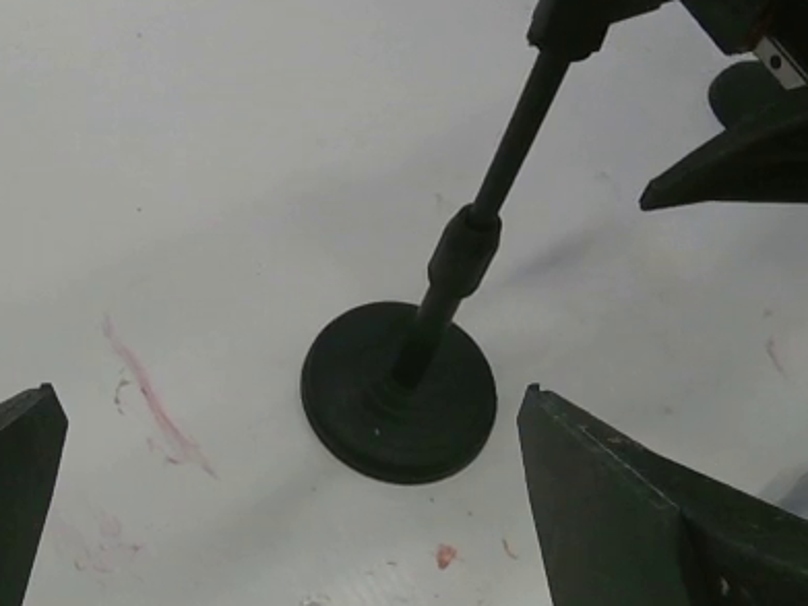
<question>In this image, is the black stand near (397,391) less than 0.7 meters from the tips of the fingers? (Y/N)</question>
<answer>Y.</answer>
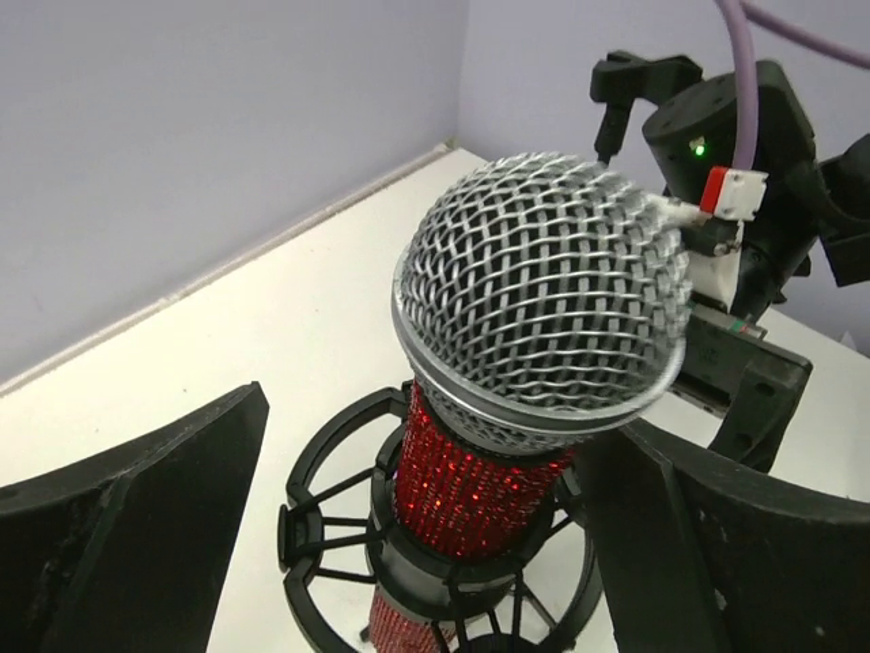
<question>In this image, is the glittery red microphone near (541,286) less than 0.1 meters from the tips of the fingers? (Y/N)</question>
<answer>Y.</answer>
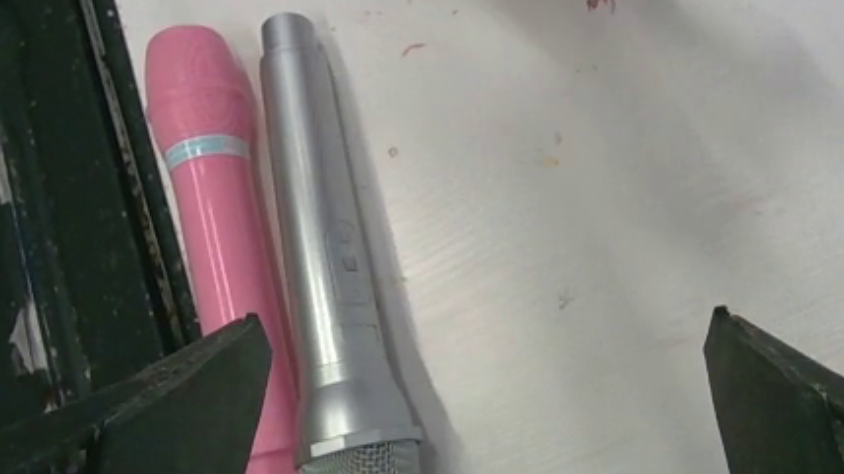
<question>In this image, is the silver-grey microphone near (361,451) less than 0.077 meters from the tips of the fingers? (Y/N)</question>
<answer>N.</answer>
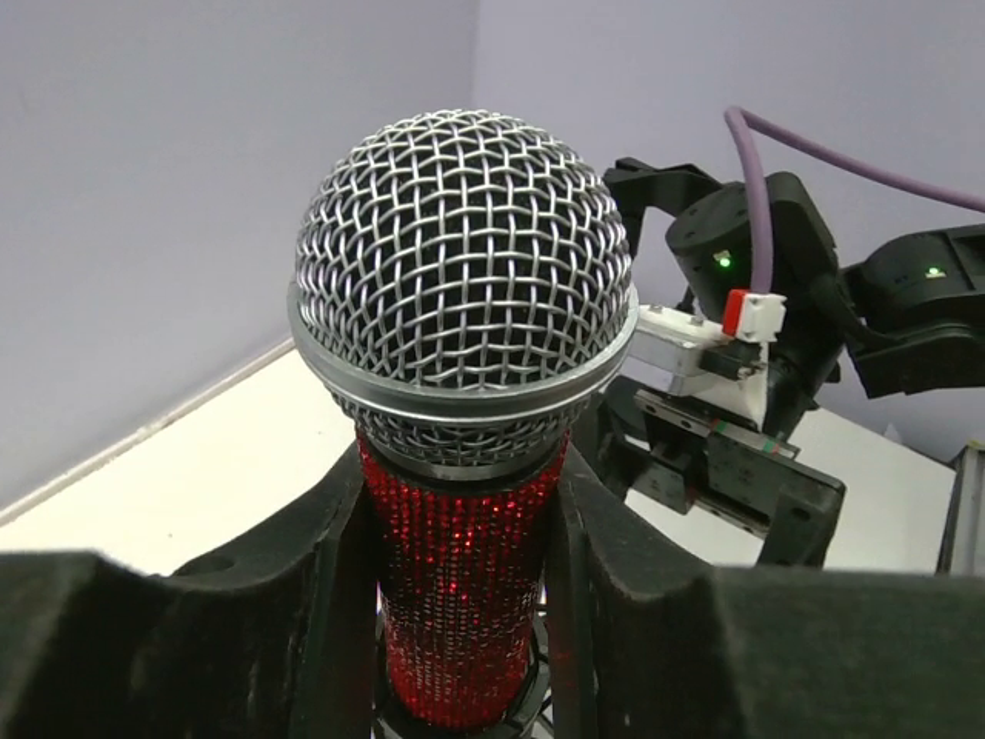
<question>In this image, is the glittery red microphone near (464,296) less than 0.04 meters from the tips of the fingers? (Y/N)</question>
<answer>N.</answer>
